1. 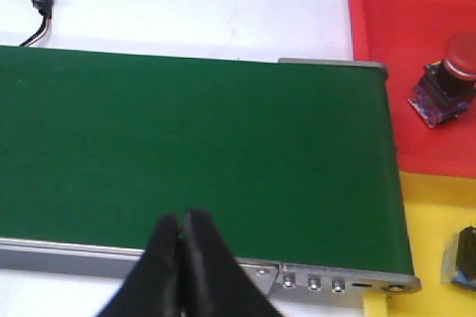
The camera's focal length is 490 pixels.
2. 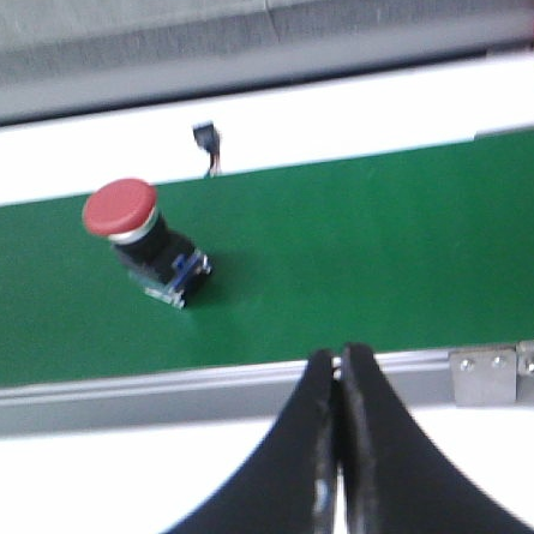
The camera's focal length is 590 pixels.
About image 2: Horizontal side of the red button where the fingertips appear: right
